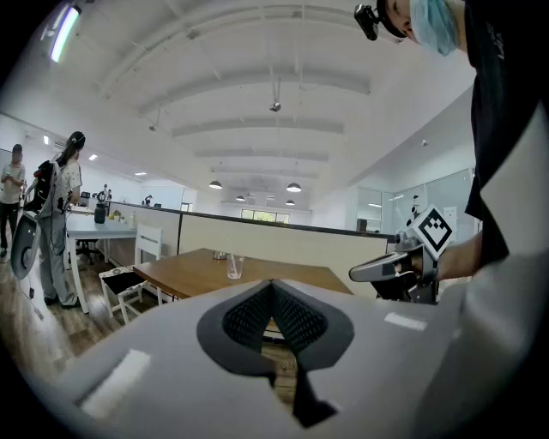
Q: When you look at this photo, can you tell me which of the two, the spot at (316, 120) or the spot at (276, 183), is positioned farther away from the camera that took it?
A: spot at (276, 183)
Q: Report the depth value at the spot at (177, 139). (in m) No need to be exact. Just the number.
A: 3.4
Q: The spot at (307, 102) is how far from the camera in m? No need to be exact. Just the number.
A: 2.3
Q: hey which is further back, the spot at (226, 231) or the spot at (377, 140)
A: spot at (377, 140)
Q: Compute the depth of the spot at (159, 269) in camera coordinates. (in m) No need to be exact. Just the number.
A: 0.5
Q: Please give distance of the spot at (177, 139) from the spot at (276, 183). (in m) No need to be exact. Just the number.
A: 4.5
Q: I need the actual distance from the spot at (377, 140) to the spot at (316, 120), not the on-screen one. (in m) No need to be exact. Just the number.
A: 1.8
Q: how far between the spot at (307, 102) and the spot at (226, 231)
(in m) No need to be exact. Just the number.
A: 3.3
